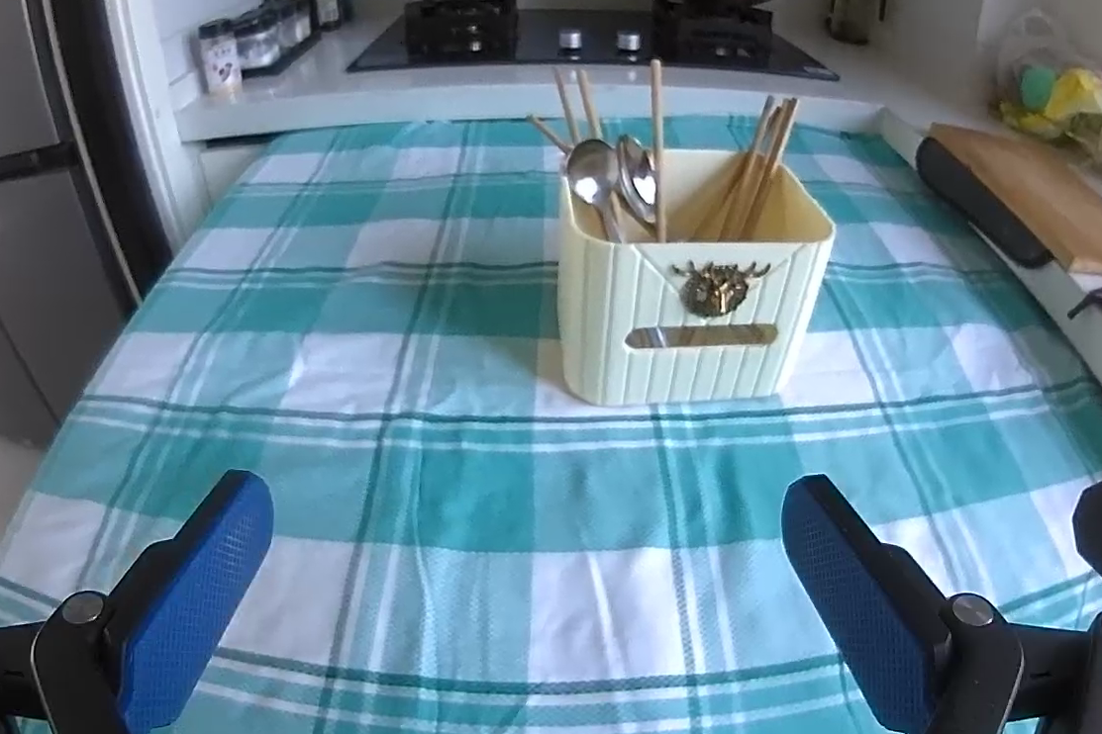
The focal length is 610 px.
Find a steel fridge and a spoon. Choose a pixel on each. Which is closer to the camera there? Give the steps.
Steel fridge: pixel (14, 267), depth ~ 84.8 cm
Spoon: pixel (636, 173), depth ~ 39.7 cm
Comparison: 39.7 < 84.8
Closer to the camera: spoon
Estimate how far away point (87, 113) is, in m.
0.68
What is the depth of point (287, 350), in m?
0.43
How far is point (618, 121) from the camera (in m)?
0.76
